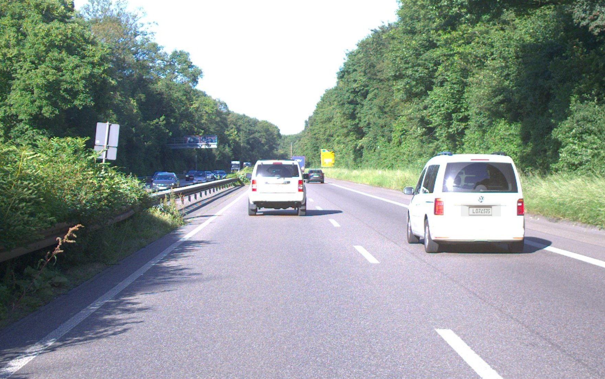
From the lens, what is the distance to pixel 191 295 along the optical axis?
1362 centimetres

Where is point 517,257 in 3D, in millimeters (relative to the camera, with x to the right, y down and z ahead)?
(3594, 1128, 19740)

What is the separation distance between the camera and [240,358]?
9365 mm

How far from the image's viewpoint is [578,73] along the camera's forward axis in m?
47.9

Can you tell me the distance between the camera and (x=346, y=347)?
992cm

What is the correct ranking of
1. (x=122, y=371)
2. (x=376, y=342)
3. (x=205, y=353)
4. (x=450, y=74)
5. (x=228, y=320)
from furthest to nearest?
1. (x=450, y=74)
2. (x=228, y=320)
3. (x=376, y=342)
4. (x=205, y=353)
5. (x=122, y=371)

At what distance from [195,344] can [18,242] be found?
346 centimetres

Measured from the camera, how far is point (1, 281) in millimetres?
12693

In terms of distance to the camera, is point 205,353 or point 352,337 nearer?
point 205,353

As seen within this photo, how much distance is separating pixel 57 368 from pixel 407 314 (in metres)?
4.51

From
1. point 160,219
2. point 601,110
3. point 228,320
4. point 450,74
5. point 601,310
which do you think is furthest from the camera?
point 450,74

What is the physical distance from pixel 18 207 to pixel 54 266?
2.28 m

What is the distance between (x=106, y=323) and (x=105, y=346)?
1484mm

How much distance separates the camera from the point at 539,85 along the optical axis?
52.1 m

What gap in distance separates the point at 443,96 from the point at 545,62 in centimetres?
2325

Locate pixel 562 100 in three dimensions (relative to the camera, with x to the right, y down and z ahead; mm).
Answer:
(10828, -3680, 49196)

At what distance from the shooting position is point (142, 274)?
16.3 meters

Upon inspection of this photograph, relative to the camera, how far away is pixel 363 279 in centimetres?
1582

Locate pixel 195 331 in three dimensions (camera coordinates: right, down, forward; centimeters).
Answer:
(-99, 130, 1092)

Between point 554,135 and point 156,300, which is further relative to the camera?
point 554,135

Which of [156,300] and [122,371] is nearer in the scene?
[122,371]

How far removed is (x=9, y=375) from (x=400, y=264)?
34.7ft

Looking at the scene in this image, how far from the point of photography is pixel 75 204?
1561 cm
